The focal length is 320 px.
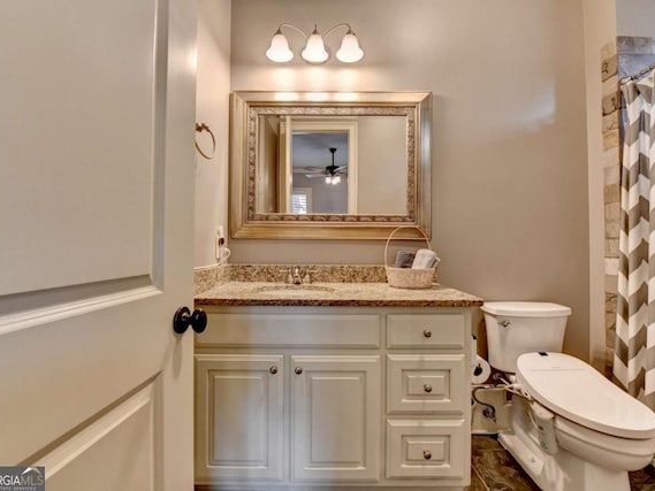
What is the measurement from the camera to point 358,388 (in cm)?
129

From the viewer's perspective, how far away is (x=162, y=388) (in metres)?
0.68

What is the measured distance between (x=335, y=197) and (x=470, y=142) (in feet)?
2.76

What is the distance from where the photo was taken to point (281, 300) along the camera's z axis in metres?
1.29

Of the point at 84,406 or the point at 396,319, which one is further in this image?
the point at 396,319

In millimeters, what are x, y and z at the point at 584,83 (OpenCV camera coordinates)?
(1485, -938, 1800)

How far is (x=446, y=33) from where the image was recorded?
1.83 metres

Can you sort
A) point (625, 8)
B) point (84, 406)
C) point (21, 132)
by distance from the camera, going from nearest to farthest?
1. point (21, 132)
2. point (84, 406)
3. point (625, 8)

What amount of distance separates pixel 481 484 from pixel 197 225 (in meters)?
1.73

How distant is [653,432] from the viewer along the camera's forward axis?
3.46 feet

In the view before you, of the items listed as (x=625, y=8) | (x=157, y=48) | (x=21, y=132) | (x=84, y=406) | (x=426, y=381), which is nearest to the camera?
(x=21, y=132)

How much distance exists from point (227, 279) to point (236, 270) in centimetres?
7

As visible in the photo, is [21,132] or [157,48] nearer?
[21,132]

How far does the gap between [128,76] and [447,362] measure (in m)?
1.33

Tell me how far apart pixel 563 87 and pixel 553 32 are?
32 cm

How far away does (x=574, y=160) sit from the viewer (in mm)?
1799

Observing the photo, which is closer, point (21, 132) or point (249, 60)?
point (21, 132)

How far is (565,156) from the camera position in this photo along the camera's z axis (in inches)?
71.0

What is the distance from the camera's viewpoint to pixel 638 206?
58.4 inches

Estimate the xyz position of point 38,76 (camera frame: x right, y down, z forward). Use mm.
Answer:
(-363, -213, 419)

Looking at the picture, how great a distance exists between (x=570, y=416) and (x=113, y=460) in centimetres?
142

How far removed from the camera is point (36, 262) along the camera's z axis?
421 mm

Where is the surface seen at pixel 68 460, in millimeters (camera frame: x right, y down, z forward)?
(-365, 305, 470)
